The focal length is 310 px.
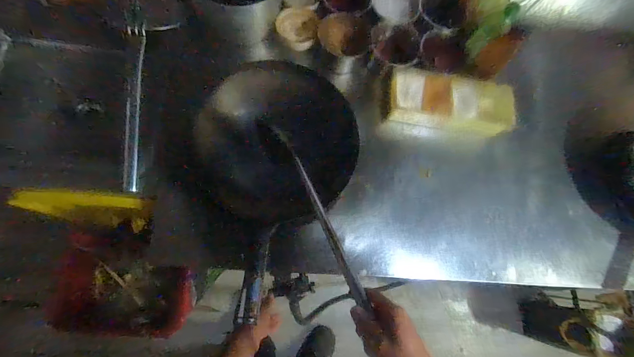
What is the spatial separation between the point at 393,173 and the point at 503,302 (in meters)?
1.158

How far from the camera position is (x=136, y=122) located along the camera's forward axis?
0.642 m

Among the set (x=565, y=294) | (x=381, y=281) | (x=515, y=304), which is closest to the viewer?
(x=381, y=281)

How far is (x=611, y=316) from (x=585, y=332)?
0.138 meters

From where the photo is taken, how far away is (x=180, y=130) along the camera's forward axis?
2.332 ft

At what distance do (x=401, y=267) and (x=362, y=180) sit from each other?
207 mm

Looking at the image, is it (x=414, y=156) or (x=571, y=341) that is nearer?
(x=414, y=156)

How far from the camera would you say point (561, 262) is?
28.76 inches

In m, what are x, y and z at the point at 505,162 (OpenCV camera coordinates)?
(0.463, -0.039, 0.753)

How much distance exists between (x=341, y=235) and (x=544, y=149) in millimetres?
561

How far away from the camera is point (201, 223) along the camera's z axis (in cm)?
75.9

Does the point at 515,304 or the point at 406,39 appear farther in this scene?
the point at 515,304

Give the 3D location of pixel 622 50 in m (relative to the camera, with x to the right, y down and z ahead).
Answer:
(0.743, -0.311, 0.742)

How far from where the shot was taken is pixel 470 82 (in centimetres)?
71.3

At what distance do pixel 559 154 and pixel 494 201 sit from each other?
21.0 centimetres

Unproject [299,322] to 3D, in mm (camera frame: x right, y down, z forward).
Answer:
(-40, 332, 707)

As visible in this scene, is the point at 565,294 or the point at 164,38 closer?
the point at 164,38

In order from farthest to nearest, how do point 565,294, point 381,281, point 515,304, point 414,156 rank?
point 515,304, point 565,294, point 414,156, point 381,281

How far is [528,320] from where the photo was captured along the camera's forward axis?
4.473 ft

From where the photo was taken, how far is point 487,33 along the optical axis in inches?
28.06

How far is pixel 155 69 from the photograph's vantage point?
2.164ft

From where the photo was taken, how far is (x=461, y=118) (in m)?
0.736

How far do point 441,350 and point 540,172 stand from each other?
0.969m
